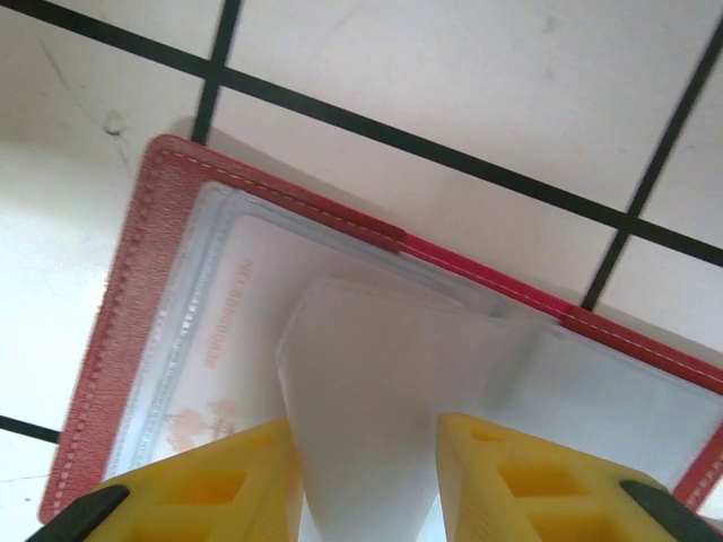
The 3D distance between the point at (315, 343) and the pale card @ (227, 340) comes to 2 centimeters.
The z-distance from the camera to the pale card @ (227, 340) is 10 centimeters.
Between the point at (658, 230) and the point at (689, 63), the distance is 4 centimeters.
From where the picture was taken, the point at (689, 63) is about 10 centimeters away.
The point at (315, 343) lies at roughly 10 centimeters from the camera.
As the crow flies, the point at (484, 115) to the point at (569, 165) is 2 centimeters.
